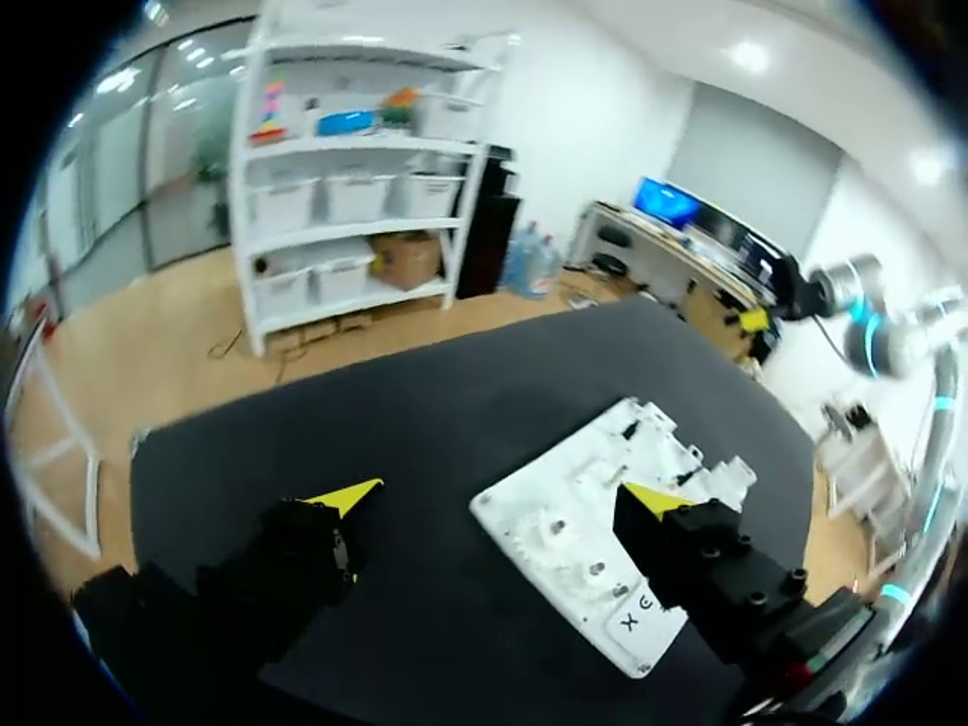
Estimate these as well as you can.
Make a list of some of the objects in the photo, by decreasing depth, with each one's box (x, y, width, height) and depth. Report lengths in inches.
1. white desk: [569, 201, 204, 108], 103.2 in
2. computer monitor: [634, 178, 66, 52], 93.6 in
3. blue water bottle: [499, 221, 38, 68], 80.6 in
4. white metal shelf: [259, 277, 192, 57], 59.4 in
5. cardboard box: [371, 231, 71, 59], 58.4 in
6. white storage bin: [398, 174, 65, 45], 51.8 in
7. white storage bin: [307, 237, 68, 67], 51.0 in
8. white storage bin: [254, 271, 56, 47], 46.1 in
9. white metal shelf: [242, 218, 221, 38], 44.5 in
10. white storage bin: [325, 175, 70, 49], 43.9 in
11. white storage bin: [416, 94, 66, 48], 41.7 in
12. white metal shelf: [248, 135, 231, 25], 41.5 in
13. white storage bin: [251, 178, 67, 56], 38.8 in
14. blue plastic container: [316, 110, 61, 26], 36.3 in
15. white plastic panel: [470, 399, 285, 279], 10.2 in

